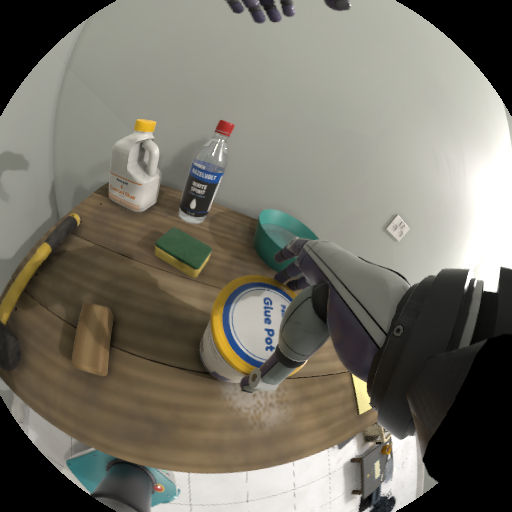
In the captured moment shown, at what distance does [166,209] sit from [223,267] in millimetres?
218

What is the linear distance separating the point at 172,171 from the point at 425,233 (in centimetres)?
116.4

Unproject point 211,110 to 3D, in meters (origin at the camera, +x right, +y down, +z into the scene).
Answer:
(-0.117, -0.382, 0.339)

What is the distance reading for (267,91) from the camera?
0.309m

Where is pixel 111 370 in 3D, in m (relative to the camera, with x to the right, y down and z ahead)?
(-0.181, 0.143, 0.132)

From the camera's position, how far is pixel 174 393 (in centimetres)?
15.7

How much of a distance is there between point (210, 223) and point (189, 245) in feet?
0.480

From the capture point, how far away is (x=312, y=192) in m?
0.512

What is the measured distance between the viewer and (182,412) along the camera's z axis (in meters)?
0.142

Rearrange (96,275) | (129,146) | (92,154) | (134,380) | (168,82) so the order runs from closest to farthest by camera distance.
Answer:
(134,380)
(96,275)
(129,146)
(168,82)
(92,154)

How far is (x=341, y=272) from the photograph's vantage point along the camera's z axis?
0.073 m

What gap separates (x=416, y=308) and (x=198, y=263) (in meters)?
0.293

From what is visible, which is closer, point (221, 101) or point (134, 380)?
point (134, 380)

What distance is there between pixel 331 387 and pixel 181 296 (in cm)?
32.7

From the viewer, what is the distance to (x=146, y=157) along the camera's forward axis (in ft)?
1.022

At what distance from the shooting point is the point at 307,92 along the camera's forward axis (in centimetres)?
30.5

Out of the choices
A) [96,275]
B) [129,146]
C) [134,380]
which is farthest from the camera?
[129,146]

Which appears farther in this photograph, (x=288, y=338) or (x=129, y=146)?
(x=129, y=146)

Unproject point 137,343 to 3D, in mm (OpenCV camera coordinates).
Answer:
(-159, 118, 178)

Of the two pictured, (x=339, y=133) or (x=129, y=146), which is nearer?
(x=129, y=146)

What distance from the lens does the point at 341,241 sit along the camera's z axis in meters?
0.646

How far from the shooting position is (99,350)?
12.2cm

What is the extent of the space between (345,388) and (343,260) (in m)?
0.353
